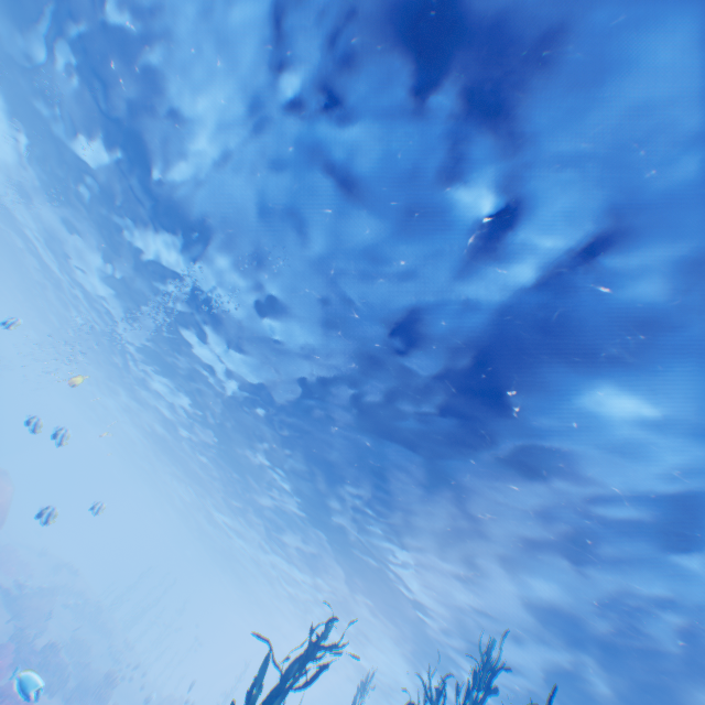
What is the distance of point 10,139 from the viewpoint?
1830 centimetres

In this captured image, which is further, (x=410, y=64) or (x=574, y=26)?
(x=410, y=64)

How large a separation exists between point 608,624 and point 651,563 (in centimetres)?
332

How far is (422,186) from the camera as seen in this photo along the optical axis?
22.9 feet

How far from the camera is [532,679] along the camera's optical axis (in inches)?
548

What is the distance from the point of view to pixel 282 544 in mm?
25703

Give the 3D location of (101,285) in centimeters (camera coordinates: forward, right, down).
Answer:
(2114, -1503, -400)

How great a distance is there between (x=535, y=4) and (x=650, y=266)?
4079 millimetres

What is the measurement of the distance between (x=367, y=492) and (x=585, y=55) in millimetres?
13941

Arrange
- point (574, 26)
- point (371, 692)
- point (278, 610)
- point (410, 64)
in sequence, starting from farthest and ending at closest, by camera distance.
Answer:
point (278, 610) > point (371, 692) > point (410, 64) > point (574, 26)

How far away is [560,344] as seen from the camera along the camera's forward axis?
6.89m

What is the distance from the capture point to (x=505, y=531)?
10562 millimetres

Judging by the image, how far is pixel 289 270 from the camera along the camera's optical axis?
10.5 meters

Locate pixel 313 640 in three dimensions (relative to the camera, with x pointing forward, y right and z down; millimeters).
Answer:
(6363, -706, 5200)

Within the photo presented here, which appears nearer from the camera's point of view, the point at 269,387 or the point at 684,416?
the point at 684,416

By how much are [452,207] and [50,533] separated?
79.5 m

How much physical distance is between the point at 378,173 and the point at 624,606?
12.4 meters

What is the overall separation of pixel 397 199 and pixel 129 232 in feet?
44.7

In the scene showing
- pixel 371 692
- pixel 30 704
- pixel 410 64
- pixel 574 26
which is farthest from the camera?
pixel 371 692

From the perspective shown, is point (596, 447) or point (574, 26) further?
point (596, 447)

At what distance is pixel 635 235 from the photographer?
5414 mm

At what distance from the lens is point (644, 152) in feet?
16.1

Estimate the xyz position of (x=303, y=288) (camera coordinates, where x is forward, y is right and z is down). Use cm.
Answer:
(1052, -146, -192)
